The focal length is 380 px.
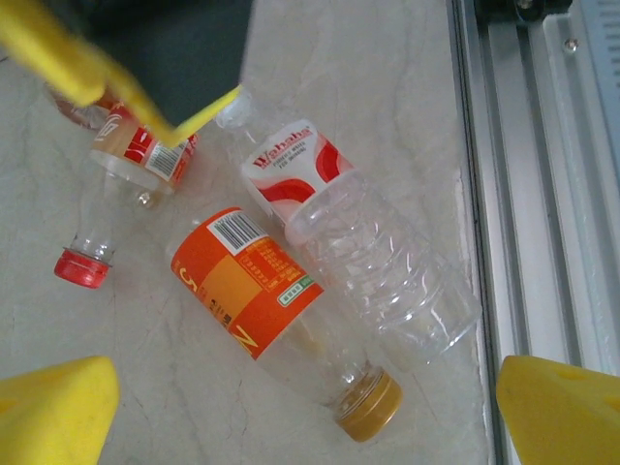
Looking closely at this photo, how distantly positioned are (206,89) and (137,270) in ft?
0.620

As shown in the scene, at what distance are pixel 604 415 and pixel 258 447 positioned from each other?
21.8 cm

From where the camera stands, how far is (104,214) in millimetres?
297

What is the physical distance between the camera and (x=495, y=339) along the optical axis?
0.238m

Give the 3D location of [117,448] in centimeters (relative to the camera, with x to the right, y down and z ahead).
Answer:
(-12.3, 14.1, 24.7)

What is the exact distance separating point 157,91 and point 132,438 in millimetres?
232

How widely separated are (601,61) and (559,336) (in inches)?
8.39

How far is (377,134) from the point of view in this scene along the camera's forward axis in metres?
0.290

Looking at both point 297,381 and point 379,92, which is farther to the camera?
point 379,92

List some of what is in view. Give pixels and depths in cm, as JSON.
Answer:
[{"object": "orange-labelled bottle", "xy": [254, 286], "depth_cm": 20.6}, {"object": "aluminium rail", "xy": [509, 145], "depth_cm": 27.3}, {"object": "red-and-white label", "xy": [295, 171], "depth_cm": 21.9}, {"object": "small red-capped bottle", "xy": [105, 203], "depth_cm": 30.1}]

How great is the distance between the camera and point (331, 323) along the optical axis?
0.752 ft

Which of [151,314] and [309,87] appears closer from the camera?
[151,314]

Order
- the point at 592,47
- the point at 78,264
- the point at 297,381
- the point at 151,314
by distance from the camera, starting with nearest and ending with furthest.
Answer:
the point at 297,381 < the point at 78,264 < the point at 151,314 < the point at 592,47

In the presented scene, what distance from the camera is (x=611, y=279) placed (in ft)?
0.785

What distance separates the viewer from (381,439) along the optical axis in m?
0.230

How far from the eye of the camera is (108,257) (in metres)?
0.274

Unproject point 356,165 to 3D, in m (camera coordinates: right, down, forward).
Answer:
(0.038, -0.051, 0.284)

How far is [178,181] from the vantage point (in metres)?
0.297
